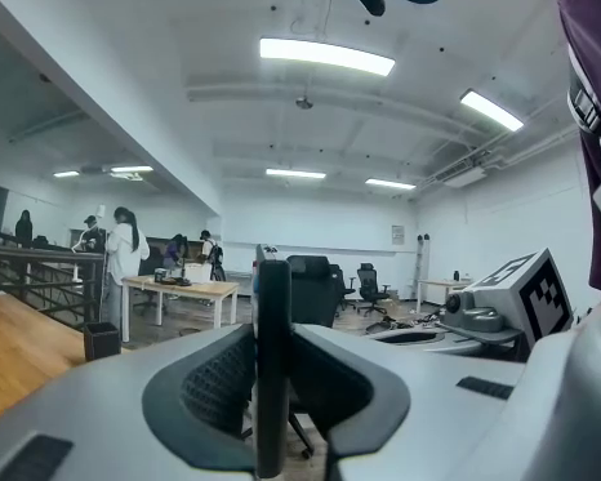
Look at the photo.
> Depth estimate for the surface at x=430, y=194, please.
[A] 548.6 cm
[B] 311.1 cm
[A]
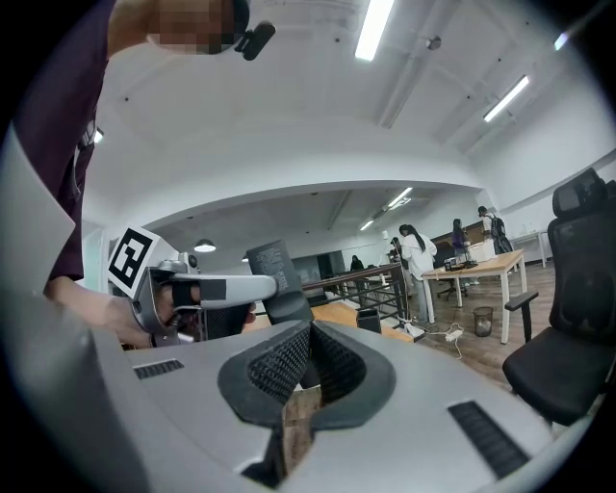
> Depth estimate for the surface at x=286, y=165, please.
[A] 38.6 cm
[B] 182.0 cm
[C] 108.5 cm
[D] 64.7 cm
[B]
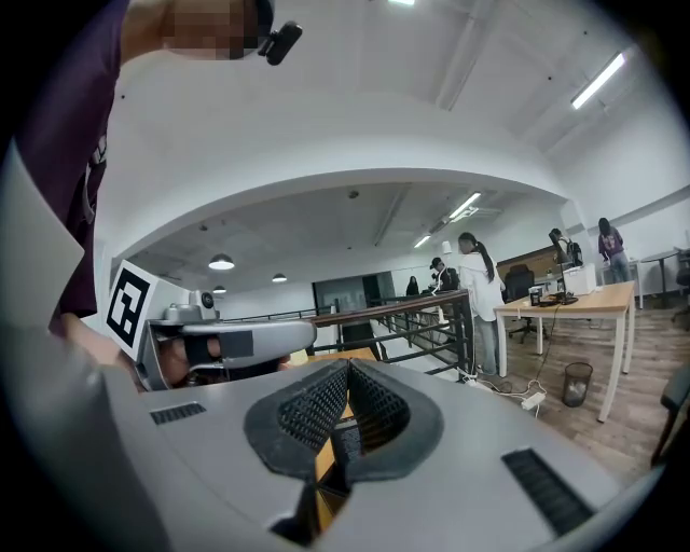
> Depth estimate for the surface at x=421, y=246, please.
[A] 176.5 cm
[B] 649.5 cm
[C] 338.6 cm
[B]
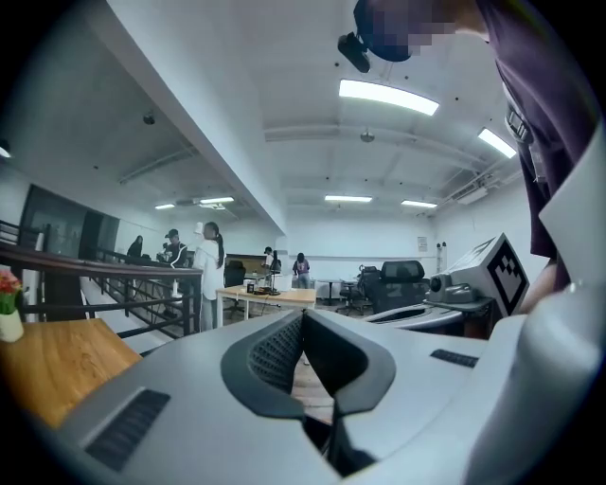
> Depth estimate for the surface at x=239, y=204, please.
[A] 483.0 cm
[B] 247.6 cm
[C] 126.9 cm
[A]
